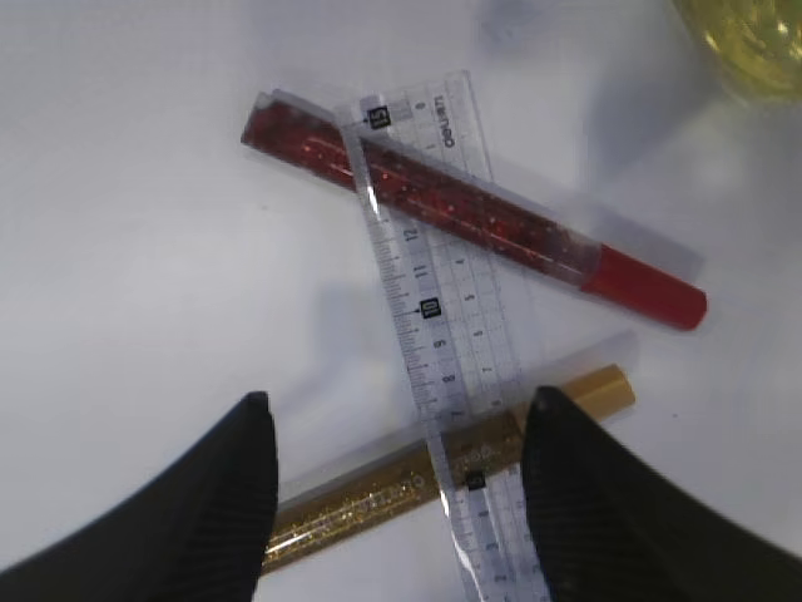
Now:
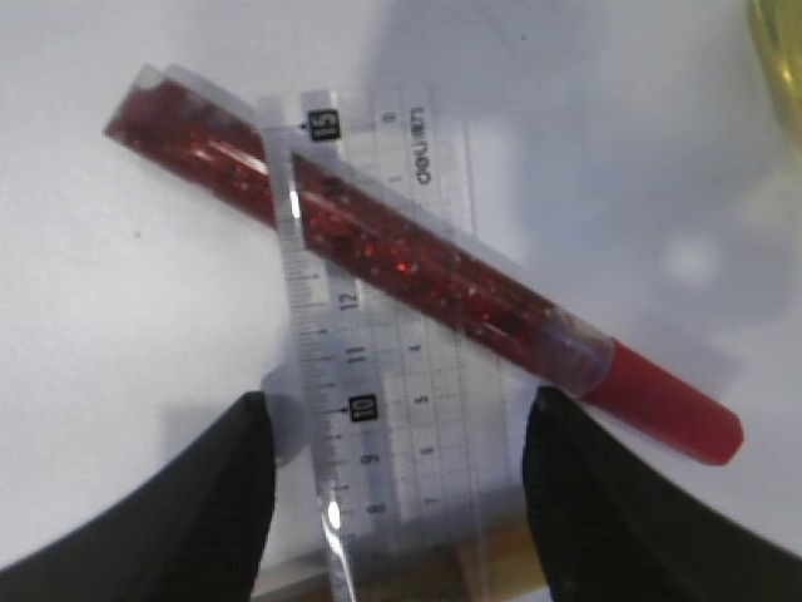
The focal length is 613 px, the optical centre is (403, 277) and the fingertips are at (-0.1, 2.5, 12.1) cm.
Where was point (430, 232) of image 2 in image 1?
[459, 181]
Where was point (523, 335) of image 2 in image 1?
[533, 247]
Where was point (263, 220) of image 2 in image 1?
[346, 186]
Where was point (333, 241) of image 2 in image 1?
[395, 195]
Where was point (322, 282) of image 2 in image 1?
[391, 224]
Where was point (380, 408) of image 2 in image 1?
[442, 307]
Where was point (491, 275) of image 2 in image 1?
[505, 207]
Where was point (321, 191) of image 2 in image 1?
[382, 162]
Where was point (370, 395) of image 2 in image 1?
[434, 298]
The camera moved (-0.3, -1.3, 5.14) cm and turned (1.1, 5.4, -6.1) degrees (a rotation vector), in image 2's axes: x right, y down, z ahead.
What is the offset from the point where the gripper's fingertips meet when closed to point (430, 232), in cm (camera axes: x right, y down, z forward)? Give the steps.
In image 1: (459, 181)
Lens distortion: small
Without the rotation = (459, 181) rotated by (-1.1, -5.4, 6.1) degrees = (410, 197)
Parallax in y = 197 − 232 = -35 px
Pixels from centre = 197 − 277 = -80 px
Depth = (focal length × move down − pixels from centre × move ahead) / parallax = (613 × (-1.3) − (-80) × 5.14) / (-35) = (-796.9 − (-411.2)) / (-35) = -385.7 / (-35) = 11.0 cm
Right of the camera = (x − centre x) × depth / focal length = (430 − 403) × 11.0 / 613 = 0.5 cm
Down from the camera = (y − centre y) × depth / focal length = (232 − 277) × 11.0 / 613 = -0.8 cm
Offset = (right, down, depth) − fingertips = (0.5, -0.8, 11.0) − (-0.1, 2.5, 12.1) = (0.6, -3.3, -1.1) cm
Would the fingertips close on that exact spot? no
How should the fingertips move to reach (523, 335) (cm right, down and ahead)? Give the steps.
In image 1: (533, 247)
Lens distortion: small
Without the rotation = (533, 247) rotated by (-1.1, -5.4, 6.1) degrees = (475, 270)
Parallax in y = 270 − 335 = -65 px
Pixels from centre = 270 − 277 = -7 px
Depth = (focal length × move down − pixels from centre × move ahead) / parallax = (613 × (-1.3) − (-7) × 5.14) / (-65) = (-796.9 − (-35.98)) / (-65) = -760.92 / (-65) = 11.7 cm
Right of the camera = (x − centre x) × depth / focal length = (523 − 403) × 11.7 / 613 = 2.3 cm
Down from the camera = (y − centre y) × depth / focal length = (335 − 277) × 11.7 / 613 = 1.1 cm
Offset = (right, down, depth) − fingertips = (2.3, 1.1, 11.7) − (-0.1, 2.5, 12.1) = (2.4, -1.4, -0.4) cm
Would the fingertips close on that exact spot? maybe
